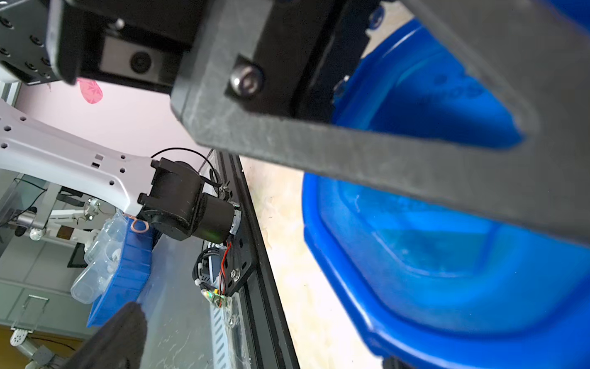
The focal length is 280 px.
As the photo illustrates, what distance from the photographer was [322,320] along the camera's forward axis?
0.269 metres

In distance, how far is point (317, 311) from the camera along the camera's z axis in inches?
10.84

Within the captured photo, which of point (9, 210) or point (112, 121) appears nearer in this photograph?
point (112, 121)

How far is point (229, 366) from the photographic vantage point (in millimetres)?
341

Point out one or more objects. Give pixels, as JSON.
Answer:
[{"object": "blue lid", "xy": [452, 240]}]

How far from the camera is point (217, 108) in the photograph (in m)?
0.065

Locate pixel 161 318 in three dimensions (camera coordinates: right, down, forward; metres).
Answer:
(-0.276, 0.253, 0.566)

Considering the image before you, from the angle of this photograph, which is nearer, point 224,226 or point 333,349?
point 333,349

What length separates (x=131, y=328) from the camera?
0.270 ft

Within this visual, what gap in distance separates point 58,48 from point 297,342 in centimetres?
28.5

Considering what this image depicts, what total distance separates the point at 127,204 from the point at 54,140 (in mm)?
106

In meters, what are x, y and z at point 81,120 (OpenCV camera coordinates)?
(-0.496, -0.138, 0.579)

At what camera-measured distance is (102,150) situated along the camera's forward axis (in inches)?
12.40

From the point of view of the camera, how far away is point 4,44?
129 mm

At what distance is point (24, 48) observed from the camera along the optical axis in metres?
0.130

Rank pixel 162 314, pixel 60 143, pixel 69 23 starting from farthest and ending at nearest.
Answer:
pixel 162 314, pixel 60 143, pixel 69 23

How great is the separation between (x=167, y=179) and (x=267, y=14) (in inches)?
13.53

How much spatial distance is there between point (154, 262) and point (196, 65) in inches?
31.90
